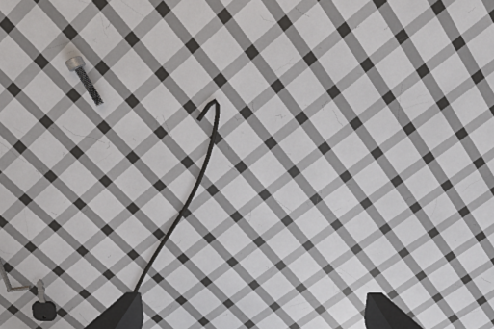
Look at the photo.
> would 40 centimetres of forward travel leave the gripper short of the bolt located at column 78, row 68
nope
> Tell me whether the surface at column 176, row 137 sits left of the fingers.
yep
> How far is the key located at column 43, row 306 laterally from where the fingertips are?
23.3 centimetres to the left
> Aligning with the bolt located at column 78, row 68. Lateral correction? Vertical correction?
15.4 centimetres to the left, 7.8 centimetres up
> Up or down in my own frame, to aim at the surface at column 176, row 137?
up
> how far should the hand go to the side and up or down to be in front of the surface at column 365, row 76
10.2 centimetres to the right, 7.1 centimetres up
> Figure out whether the hex key located at column 2, row 268 lies left or right of the hand.
left
> how far till the fingertips are even with the hex key located at column 2, row 268
23.2 centimetres
